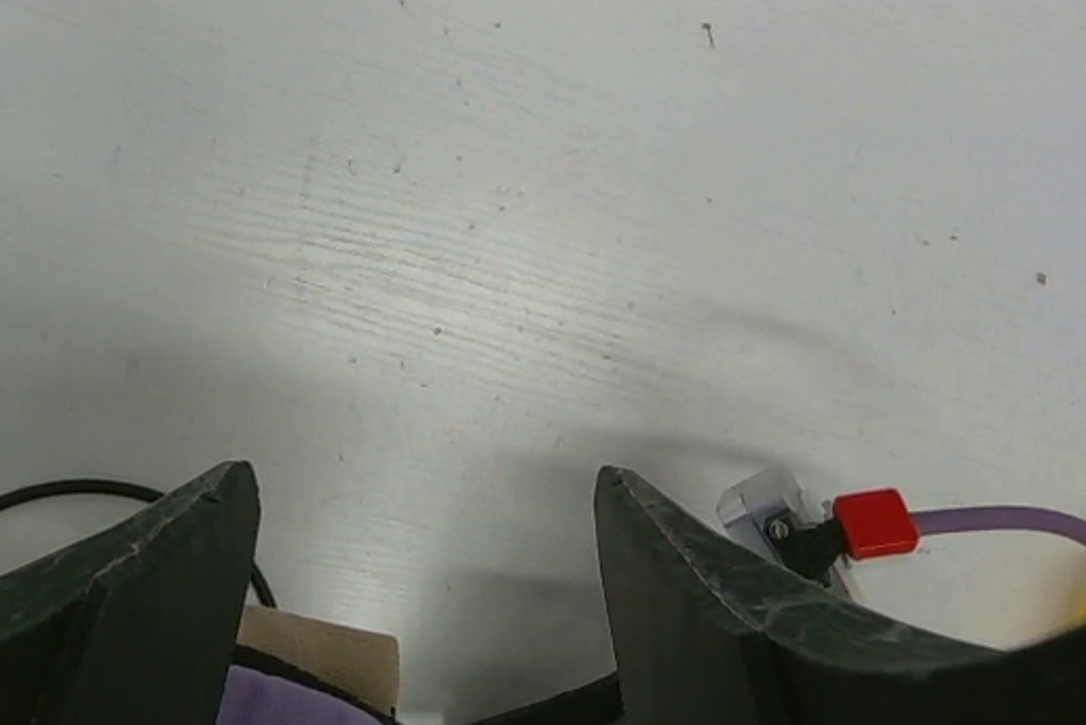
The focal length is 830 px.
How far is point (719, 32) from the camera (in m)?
0.339
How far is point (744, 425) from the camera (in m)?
0.363
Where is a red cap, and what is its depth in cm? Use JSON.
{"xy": [879, 527], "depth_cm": 24.5}
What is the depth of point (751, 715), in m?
0.071
